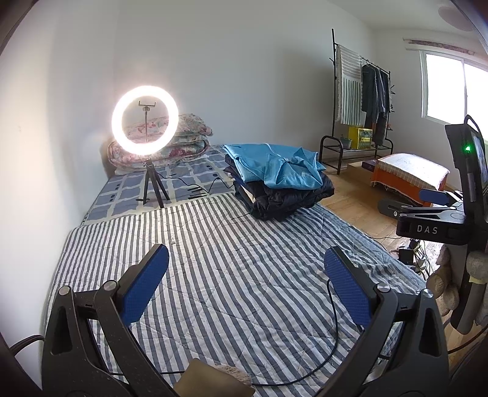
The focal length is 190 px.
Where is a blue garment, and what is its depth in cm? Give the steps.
Position in the image: (283, 167)
Edges: (234, 162), (320, 171)
Apparent size = √((320 − 234)² + (171 − 162)²) = 86 px
Physical size ≈ 29.5 cm
Depth = focal length × physical size / apparent size = 190 × 29.5 / 86 = 65.2 cm
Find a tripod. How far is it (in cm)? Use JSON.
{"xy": [151, 174], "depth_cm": 69.6}
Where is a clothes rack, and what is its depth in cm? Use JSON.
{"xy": [341, 149], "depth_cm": 189.5}
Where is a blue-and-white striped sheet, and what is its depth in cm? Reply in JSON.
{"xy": [241, 296], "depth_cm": 36.6}
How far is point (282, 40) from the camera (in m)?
1.554
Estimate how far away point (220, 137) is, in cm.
179.7
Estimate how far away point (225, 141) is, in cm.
183.7
